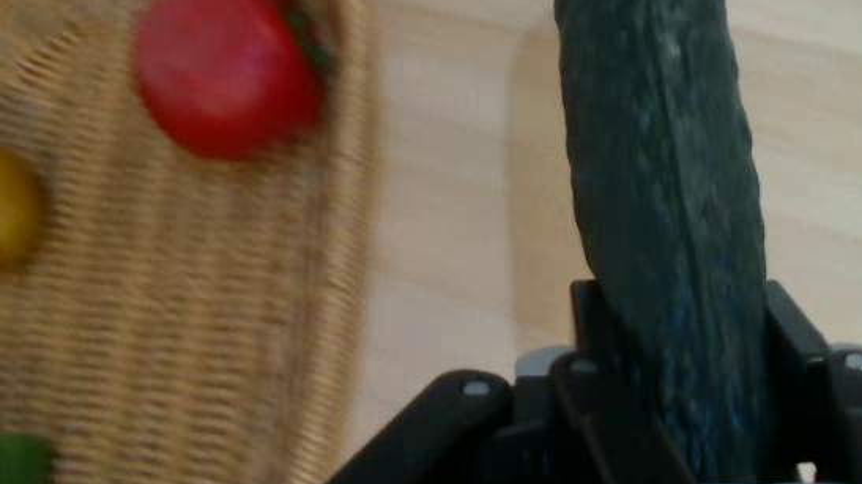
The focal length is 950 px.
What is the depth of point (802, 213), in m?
0.362
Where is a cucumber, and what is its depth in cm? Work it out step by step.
Pixel: (659, 141)
Endpoints: (567, 150), (747, 127)
Size in the image = √((747 − 567)² + (150 − 127)²) = 181 px
Real size ≈ 3.1 cm
Depth = focal length × real size / size in the image = 950 × 3.1 / 181 = 16.3 cm
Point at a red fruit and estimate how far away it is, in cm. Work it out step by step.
Pixel: (229, 84)
Endpoints: (145, 105), (305, 25)
Size in the image = √((305 − 145)² + (105 − 25)²) = 179 px
Real size ≈ 6.5 cm
Depth = focal length × real size / size in the image = 950 × 6.5 / 179 = 34.5 cm
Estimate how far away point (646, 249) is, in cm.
15.2
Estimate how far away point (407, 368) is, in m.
0.366
